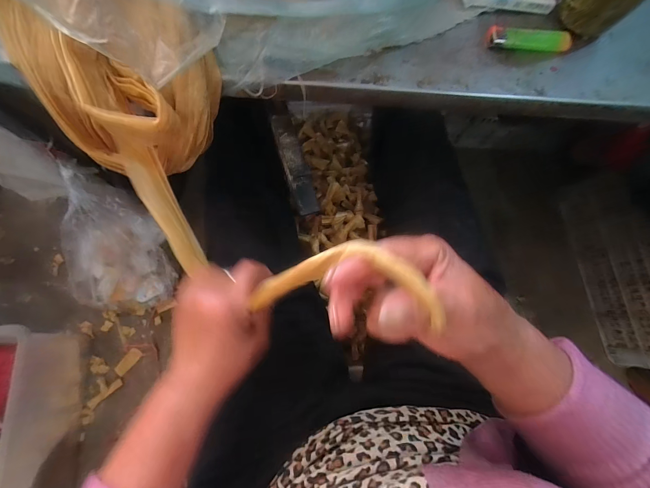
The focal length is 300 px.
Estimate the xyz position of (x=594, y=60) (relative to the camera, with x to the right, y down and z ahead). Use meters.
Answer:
(0.305, -0.208, 0.335)

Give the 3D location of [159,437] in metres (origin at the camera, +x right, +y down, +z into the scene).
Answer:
(-0.131, 0.153, 0.234)

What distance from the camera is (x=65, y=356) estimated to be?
2.125 feet

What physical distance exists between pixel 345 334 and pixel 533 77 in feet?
1.14

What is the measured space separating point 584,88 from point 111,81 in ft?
1.58

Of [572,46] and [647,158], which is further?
[647,158]

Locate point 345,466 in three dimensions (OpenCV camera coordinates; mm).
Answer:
(19, 202, 269)

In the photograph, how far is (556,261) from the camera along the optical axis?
35.87 inches

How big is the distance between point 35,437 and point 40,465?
0.221ft

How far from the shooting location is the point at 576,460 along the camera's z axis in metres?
0.22

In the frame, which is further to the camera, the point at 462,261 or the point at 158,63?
the point at 158,63

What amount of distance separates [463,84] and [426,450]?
0.36 m

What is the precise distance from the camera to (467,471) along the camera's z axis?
8.29 inches

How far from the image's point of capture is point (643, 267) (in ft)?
2.26

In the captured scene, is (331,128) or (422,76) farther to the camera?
(331,128)

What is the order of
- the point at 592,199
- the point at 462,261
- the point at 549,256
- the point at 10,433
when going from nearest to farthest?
the point at 462,261
the point at 10,433
the point at 592,199
the point at 549,256

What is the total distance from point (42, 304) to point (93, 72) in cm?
79.6

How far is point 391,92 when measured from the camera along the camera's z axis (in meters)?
0.31

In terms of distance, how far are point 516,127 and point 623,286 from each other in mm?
486

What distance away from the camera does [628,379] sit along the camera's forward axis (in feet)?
2.54

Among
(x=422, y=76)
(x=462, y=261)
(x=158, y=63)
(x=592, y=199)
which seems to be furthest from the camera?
(x=592, y=199)

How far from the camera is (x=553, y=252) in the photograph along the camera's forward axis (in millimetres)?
914

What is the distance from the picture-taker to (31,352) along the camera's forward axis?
0.55 m
